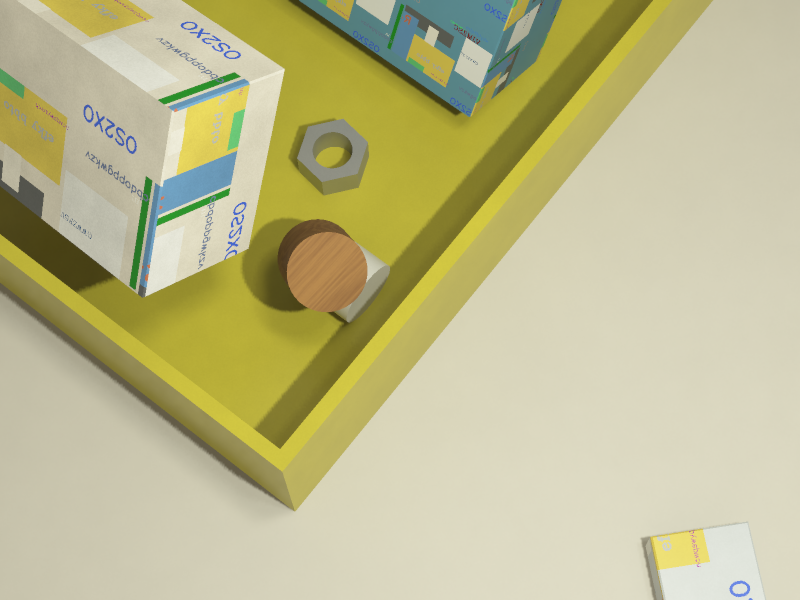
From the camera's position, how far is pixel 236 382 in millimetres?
831

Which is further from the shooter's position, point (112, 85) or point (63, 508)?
point (63, 508)

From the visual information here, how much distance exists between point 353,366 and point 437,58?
0.580 feet

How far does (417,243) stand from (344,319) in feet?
0.197

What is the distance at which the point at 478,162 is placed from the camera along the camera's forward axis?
871mm

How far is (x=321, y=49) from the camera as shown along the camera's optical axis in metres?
0.896

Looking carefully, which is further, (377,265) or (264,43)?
(264,43)

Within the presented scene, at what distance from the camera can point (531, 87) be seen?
0.886m

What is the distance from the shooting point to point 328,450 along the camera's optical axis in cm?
79.0

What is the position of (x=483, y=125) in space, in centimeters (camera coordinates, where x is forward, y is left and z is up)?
(87.8, -4.4, 9.1)

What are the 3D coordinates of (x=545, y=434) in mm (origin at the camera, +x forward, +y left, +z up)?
(822, -71, -66)

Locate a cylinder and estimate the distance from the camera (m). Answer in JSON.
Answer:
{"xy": [322, 265], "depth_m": 0.774}

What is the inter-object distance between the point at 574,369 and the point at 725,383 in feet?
0.244

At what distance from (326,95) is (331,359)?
14.7 cm

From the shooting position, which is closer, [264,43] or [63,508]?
[63,508]

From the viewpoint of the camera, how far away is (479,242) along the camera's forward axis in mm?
790

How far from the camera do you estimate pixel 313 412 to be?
75.0 cm

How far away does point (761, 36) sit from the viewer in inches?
35.34
